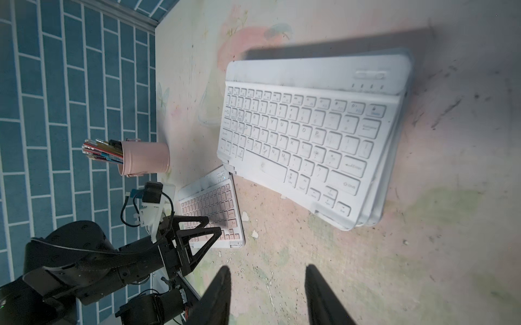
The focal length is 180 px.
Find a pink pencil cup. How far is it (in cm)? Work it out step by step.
Location: (145, 156)
Edge pixels: (142, 142), (144, 173)
Size in pixels = √((144 − 142)² + (173 − 142)²) = 31 px
True size ≈ 8.4 cm
Depth = focal length × true size / size in pixels = 180 × 8.4 / 31 = 48.8 cm
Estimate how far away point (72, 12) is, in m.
0.500
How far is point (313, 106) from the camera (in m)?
0.200
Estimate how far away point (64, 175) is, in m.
0.523
